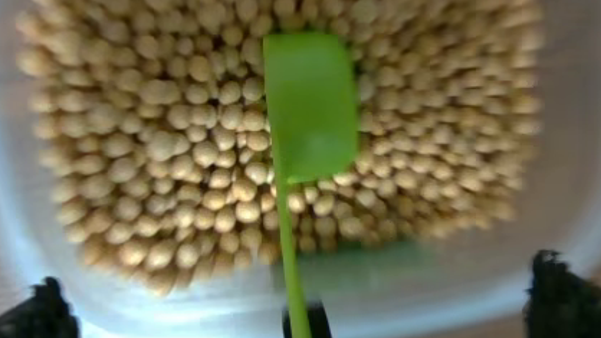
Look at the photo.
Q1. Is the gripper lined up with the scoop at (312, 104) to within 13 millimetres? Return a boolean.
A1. False

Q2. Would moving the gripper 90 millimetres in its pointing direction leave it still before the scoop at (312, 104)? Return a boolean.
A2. False

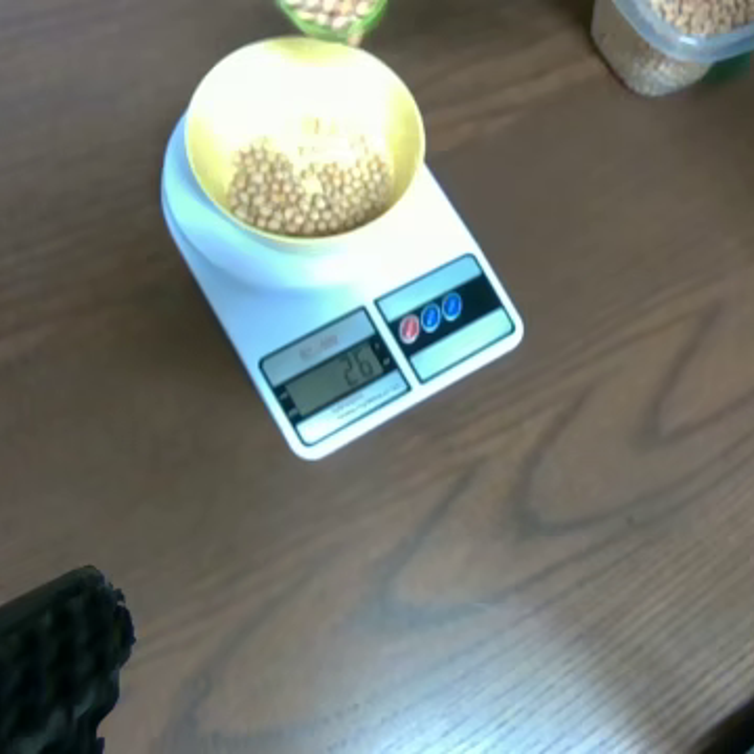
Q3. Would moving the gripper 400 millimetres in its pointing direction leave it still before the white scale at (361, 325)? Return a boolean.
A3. False

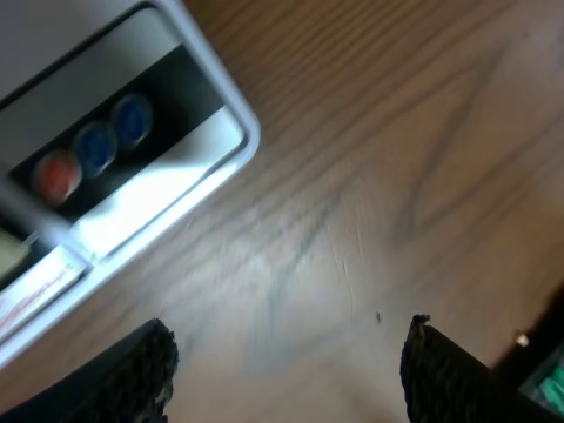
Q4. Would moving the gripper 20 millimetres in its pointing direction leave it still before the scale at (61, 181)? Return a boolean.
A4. True

